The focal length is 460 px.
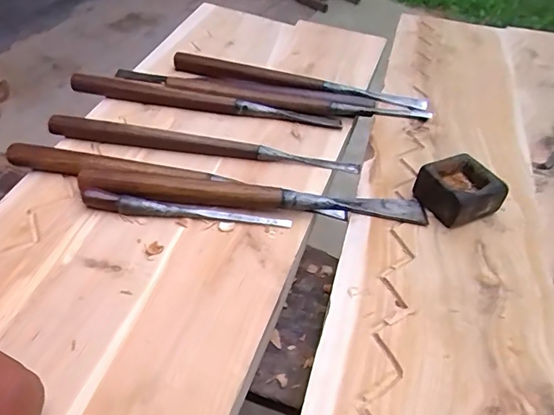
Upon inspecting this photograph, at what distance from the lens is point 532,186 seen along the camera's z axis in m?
0.383

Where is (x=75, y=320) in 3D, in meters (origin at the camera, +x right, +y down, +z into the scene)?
(-0.115, 0.065, 0.263)

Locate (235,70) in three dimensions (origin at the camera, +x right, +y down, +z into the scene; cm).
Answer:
(-4.3, -14.3, 47.9)

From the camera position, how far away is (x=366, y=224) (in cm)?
33.5

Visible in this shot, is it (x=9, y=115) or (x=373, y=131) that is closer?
(x=373, y=131)

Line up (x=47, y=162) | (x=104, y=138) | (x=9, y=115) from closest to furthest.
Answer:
(x=47, y=162)
(x=104, y=138)
(x=9, y=115)

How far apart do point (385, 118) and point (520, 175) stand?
0.423 ft

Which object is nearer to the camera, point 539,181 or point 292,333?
point 292,333

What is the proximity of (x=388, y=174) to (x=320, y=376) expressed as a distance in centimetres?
19.2

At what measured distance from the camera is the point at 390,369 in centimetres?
25.1

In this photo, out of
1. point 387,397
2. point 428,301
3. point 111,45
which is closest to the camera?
point 387,397

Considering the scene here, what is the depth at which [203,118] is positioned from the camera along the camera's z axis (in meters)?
0.435

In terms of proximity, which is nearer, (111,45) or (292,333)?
(292,333)

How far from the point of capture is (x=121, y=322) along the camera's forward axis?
0.267 meters

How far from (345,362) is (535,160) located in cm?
27.6

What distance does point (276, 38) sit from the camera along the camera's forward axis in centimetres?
57.5

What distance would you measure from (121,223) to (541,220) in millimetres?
311

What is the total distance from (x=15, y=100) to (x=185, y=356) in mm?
1562

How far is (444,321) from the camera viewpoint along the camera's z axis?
27.7cm

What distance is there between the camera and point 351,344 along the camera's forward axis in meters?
0.263

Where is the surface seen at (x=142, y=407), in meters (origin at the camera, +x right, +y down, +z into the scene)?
(-0.069, 0.102, 0.234)

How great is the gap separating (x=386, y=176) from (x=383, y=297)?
0.124m

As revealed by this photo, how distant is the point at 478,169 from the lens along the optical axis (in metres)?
0.349
